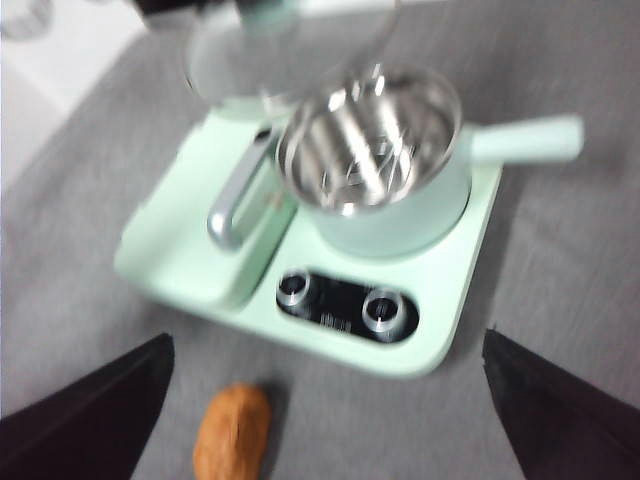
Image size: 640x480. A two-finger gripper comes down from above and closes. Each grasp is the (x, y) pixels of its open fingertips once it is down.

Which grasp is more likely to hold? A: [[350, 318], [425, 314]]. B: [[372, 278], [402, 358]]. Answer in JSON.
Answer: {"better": "A", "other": "blocked"}

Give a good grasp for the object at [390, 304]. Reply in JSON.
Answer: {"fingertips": [[345, 305], [431, 326]]}

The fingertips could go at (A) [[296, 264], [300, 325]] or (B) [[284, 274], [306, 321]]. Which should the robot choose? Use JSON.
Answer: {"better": "B", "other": "blocked"}

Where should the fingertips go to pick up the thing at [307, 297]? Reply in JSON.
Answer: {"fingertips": [[272, 285], [330, 303]]}

